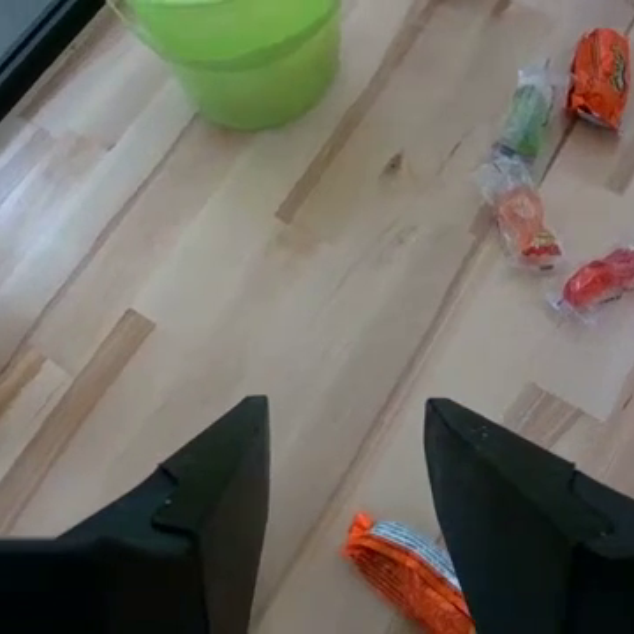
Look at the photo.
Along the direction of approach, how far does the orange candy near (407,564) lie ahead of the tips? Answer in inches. approx. 4.4 inches
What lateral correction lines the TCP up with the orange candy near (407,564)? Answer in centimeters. 4.0 centimeters to the right
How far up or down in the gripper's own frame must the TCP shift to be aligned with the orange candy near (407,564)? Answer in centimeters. 13.9 centimeters down
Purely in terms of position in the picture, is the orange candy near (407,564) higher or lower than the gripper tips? lower
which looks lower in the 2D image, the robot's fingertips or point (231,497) point (231,497)
